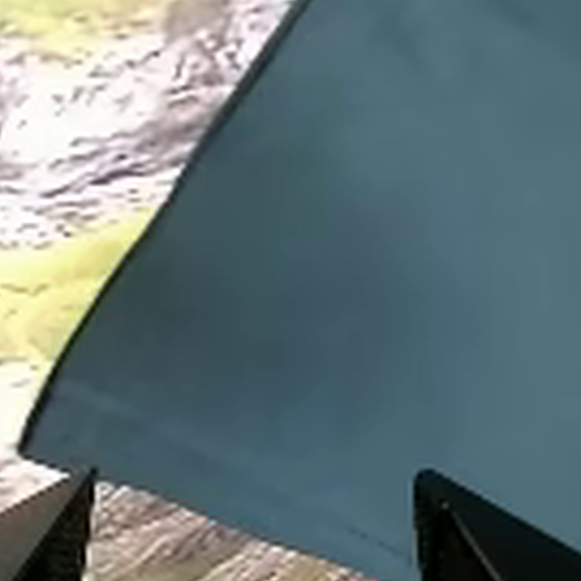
In terms of depth, which comes first from the camera: the point at x=152, y=333 or the point at x=488, y=324?
[A] the point at x=488, y=324
[B] the point at x=152, y=333
Answer: [B] the point at x=152, y=333
Looking at this photo, would you say the point at x=230, y=501 is nearer to the camera than the point at x=32, y=247?
[A] No
[B] Yes
Answer: [A] No
dist the point at x=234, y=256 to the point at x=109, y=299?
[A] 24 mm
[B] 35 mm
Answer: [B] 35 mm
Need depth of the point at x=234, y=256 from the camera.
[A] 158 mm
[B] 272 mm
Answer: [B] 272 mm
